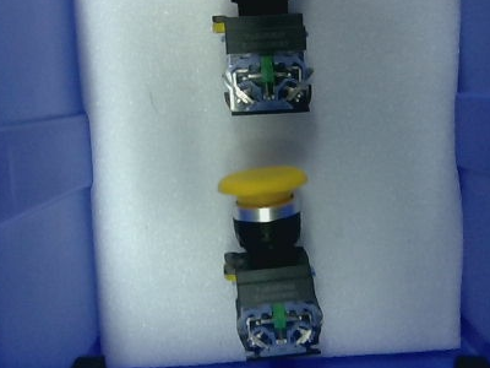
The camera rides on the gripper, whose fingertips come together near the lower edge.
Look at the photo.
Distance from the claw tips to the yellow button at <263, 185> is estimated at 0.087 m.
